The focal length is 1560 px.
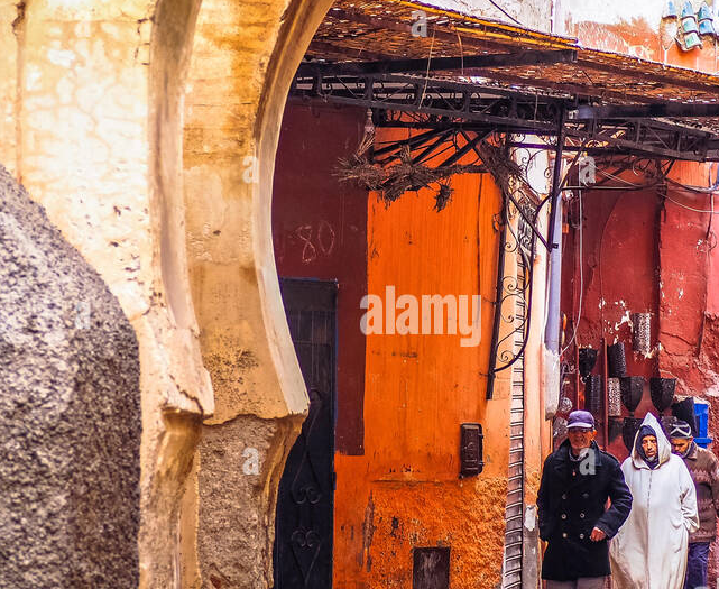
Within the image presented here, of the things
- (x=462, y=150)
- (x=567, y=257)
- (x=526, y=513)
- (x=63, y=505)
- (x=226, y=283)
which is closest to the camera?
(x=63, y=505)

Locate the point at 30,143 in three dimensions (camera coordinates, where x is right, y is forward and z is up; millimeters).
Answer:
(-831, 4016, 382)

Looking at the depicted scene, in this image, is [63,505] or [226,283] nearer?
[63,505]

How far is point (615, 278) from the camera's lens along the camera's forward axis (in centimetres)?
1713

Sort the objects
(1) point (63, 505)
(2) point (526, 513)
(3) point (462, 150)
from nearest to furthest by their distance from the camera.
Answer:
(1) point (63, 505)
(3) point (462, 150)
(2) point (526, 513)

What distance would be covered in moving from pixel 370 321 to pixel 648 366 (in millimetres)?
6908

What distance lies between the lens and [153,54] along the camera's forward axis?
13.3ft

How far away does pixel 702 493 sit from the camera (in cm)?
1475

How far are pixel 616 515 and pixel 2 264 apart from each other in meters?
8.17

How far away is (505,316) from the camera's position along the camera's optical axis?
11519 mm

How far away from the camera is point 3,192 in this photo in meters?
3.90

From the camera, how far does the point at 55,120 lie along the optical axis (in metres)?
4.02

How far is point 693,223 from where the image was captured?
677 inches

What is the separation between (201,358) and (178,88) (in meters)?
0.76

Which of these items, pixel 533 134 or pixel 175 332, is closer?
pixel 175 332

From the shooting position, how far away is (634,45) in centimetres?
1753

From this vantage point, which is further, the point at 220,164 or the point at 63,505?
the point at 220,164

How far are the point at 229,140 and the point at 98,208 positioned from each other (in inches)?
48.1

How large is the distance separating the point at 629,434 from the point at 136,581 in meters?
13.2

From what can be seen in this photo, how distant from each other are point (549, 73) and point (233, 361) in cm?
452

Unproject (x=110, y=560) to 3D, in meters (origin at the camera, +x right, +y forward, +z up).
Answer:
(-0.60, 3.76, -0.64)

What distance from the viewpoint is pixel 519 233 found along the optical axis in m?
12.1

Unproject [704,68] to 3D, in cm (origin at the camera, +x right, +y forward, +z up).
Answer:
(384, 1736, 250)
